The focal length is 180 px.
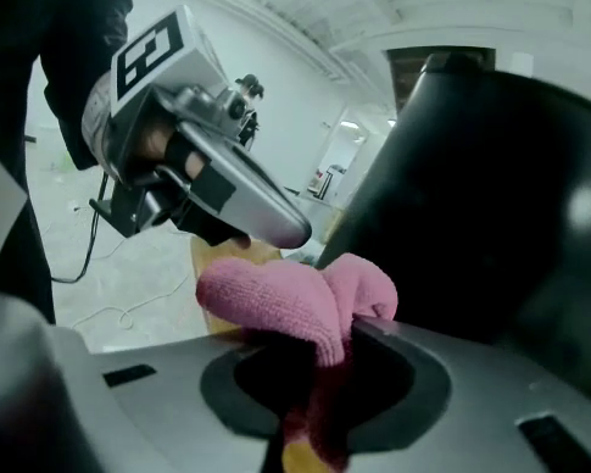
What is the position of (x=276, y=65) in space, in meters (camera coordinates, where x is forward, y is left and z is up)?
(2.261, 0.410, 2.672)

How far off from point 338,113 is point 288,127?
3.787 feet

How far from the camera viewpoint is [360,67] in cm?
209.5

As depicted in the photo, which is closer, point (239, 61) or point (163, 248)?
point (163, 248)

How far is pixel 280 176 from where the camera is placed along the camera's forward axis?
139.33 inches

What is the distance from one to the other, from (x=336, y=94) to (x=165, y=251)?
3760mm

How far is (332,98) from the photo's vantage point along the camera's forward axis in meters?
2.975

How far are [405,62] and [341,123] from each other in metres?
2.074

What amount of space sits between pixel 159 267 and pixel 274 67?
10.200 ft

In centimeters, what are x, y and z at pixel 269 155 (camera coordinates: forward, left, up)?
(317.4, 49.0, 145.3)

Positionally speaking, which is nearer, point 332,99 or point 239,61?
point 239,61

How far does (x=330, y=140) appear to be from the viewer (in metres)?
3.529

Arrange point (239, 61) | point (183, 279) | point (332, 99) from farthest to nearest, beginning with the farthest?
1. point (332, 99)
2. point (239, 61)
3. point (183, 279)

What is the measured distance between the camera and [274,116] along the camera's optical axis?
2.791 meters

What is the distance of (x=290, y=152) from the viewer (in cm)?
333.4

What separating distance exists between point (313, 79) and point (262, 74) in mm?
944

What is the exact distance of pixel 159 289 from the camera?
1218mm

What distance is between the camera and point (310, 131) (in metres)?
3.222

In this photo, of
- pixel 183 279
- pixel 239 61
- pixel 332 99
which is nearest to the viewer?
pixel 183 279

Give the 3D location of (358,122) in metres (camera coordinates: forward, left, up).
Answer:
(3.519, -1.355, 2.560)

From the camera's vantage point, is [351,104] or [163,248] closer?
[163,248]

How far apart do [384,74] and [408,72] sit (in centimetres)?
50.7

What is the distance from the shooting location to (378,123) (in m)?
3.399
